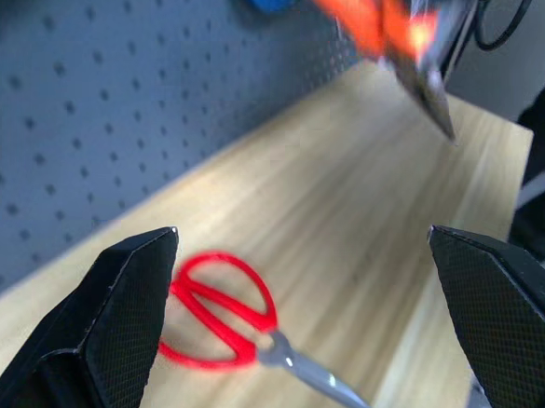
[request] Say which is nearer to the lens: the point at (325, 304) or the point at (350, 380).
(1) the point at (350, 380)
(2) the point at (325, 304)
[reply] 1
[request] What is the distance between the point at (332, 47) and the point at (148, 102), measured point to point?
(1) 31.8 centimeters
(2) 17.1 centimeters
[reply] 1
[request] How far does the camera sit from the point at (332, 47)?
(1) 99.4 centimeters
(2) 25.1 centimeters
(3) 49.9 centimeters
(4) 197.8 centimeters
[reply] 3
